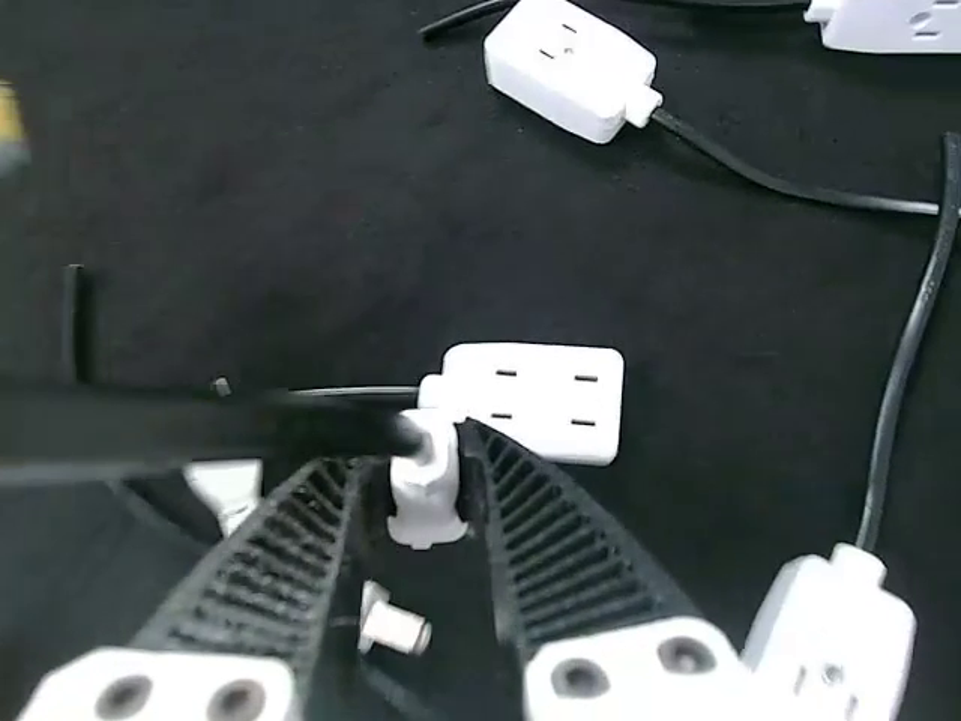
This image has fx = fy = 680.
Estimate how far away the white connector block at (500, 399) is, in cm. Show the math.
True span: about 5.4 cm
Opposite edges: (419, 393), (620, 408)
Span in the image = sqrt((620 - 419)^2 + (408 - 393)^2) = 202 px
Depth = focal length * true span / span in the image = 680 * 5.4 / 202 = 18.2 cm
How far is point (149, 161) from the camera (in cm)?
24.3
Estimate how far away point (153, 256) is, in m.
0.232
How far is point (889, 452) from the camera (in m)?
0.189
